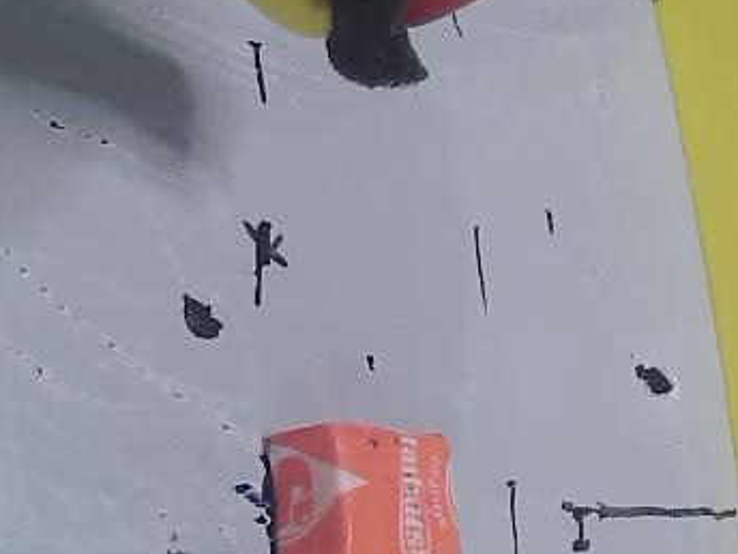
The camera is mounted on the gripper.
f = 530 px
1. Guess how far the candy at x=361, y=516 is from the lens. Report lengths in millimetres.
135mm
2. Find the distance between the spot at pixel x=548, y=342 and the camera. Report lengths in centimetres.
20.1cm
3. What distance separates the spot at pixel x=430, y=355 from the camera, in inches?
6.9in
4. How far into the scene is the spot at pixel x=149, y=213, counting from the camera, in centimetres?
14.6cm
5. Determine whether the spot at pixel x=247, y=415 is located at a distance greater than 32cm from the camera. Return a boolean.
False
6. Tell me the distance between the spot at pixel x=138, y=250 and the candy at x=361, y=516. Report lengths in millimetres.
88mm
